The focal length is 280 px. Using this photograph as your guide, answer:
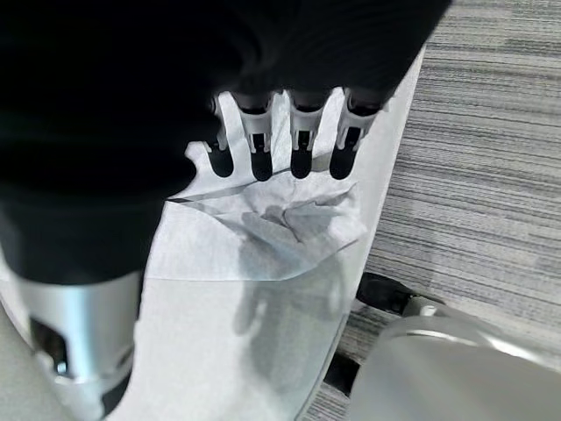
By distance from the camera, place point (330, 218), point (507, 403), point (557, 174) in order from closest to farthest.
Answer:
point (507, 403) < point (330, 218) < point (557, 174)

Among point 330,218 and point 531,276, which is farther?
point 531,276

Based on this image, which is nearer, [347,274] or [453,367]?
[453,367]

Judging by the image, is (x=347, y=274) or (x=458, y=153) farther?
(x=458, y=153)

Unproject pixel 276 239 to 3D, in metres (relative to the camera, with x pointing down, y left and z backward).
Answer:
(0.014, -0.008, -0.245)

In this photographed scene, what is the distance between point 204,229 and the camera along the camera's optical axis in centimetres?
25.8

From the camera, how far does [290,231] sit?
0.805ft

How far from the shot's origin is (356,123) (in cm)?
12.7

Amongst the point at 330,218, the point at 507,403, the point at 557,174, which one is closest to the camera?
the point at 507,403

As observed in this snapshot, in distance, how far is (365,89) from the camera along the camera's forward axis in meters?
0.084

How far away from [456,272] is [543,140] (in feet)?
0.979

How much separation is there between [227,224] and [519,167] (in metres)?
0.605

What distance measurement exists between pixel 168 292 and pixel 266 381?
0.127 metres

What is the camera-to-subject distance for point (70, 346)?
0.220ft

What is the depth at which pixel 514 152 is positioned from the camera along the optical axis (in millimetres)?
537

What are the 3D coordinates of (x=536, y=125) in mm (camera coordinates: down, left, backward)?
(-189, -519, -527)

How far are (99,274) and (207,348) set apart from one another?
0.227 m

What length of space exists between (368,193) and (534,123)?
1.753 ft

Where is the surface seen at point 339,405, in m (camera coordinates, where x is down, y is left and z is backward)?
(0.394, -0.157, -0.603)

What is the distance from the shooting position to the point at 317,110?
137 mm

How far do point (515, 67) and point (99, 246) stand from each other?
0.778m

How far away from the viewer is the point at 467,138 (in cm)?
55.9

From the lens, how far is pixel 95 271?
0.063 metres
